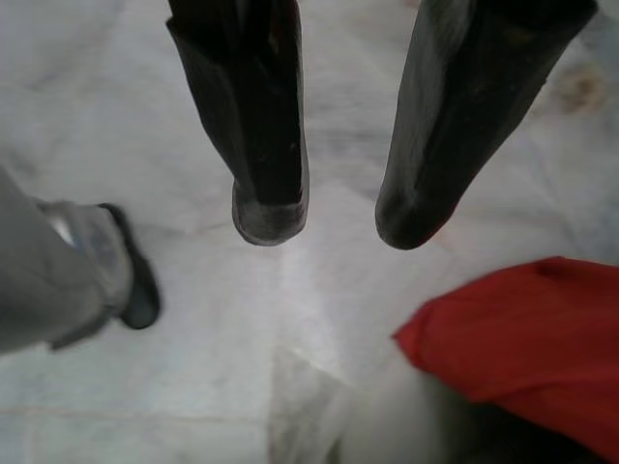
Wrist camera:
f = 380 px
Question: Check the photo: how much farther is the spot at pixel (602,66) than the spot at pixel (144,323)? Tell me briefly.
Answer: by 34cm

Question: Tell me how far into the scene the spot at pixel (223,232) sits, measured from the camera. Tell me briefly.
Answer: The camera is 60cm from the spot at pixel (223,232).

Question: How much distance separates the camera from the spot at pixel (310,435)? Tell me briefly.
Answer: Approximately 59cm.

